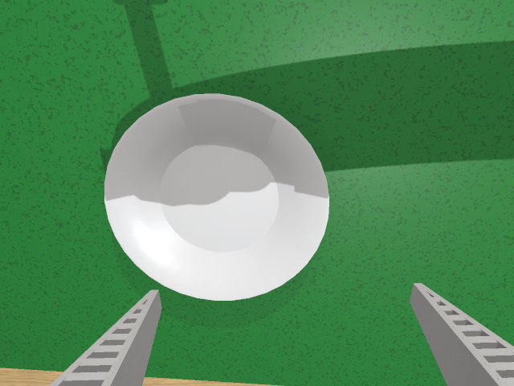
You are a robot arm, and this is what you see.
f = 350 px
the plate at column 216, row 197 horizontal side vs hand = Left
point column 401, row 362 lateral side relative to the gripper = Right
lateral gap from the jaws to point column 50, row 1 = Left: 14.3 cm
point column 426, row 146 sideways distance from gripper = Right: 11.0 cm
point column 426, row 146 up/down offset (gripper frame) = Up: 2.6 cm
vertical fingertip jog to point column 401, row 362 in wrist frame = Down: 18.1 cm
